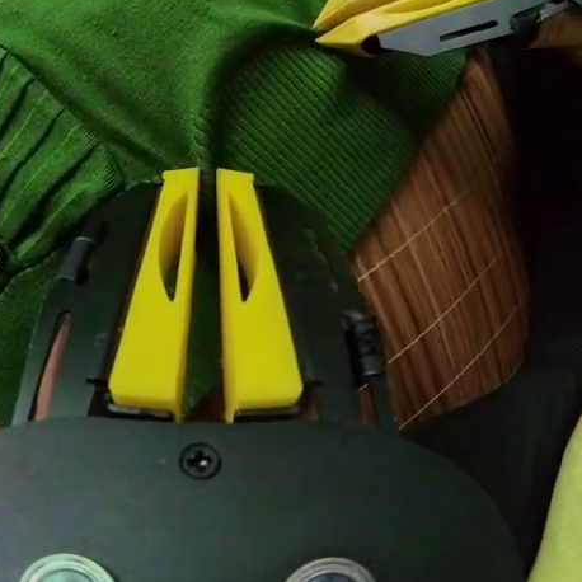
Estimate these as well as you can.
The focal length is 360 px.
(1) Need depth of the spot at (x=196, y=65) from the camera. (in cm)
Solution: 15.9 centimetres
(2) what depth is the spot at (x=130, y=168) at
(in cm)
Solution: 15.9 centimetres
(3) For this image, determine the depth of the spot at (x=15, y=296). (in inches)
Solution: 5.7 inches
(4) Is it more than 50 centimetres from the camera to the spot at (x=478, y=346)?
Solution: no
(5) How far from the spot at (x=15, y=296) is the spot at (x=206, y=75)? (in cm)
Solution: 15.4 centimetres
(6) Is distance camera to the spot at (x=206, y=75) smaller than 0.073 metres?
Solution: no
